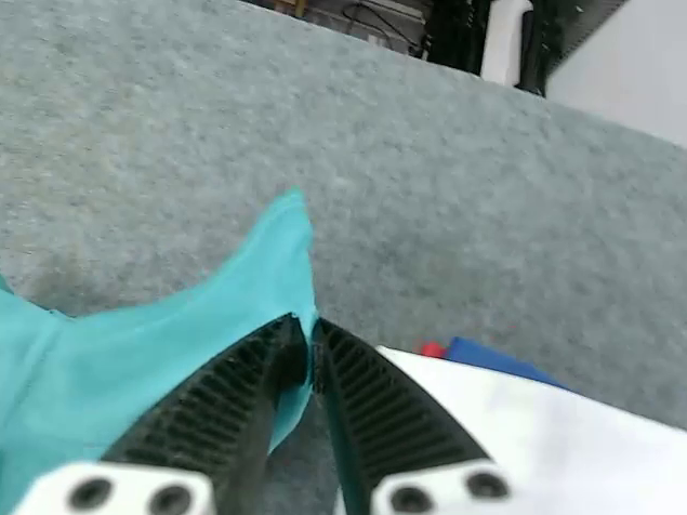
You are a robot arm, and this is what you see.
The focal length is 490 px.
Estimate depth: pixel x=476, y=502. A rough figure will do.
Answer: 73 mm
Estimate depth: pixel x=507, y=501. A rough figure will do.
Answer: 73 mm
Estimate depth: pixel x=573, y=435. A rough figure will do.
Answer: 242 mm
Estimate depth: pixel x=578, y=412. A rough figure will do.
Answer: 245 mm
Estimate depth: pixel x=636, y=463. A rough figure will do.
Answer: 242 mm
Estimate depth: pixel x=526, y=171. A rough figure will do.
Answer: 328 mm
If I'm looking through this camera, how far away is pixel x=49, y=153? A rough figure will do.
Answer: 286 mm
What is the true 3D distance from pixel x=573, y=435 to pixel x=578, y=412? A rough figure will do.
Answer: 11 mm
